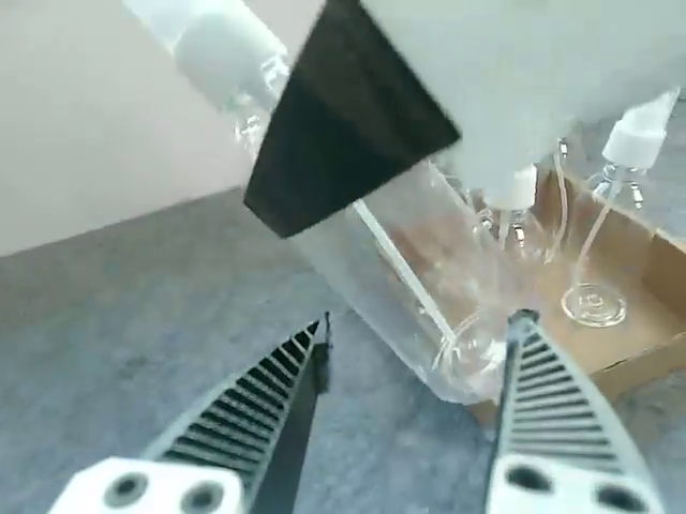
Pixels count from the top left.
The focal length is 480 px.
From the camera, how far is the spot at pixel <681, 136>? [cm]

41.8 centimetres.

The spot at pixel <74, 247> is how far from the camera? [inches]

17.4 inches.

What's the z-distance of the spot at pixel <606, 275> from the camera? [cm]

31.9 centimetres.

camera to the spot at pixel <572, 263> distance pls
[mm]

331 millimetres.

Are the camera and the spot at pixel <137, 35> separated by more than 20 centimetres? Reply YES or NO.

YES.

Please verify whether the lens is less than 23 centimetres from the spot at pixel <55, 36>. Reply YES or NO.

NO.

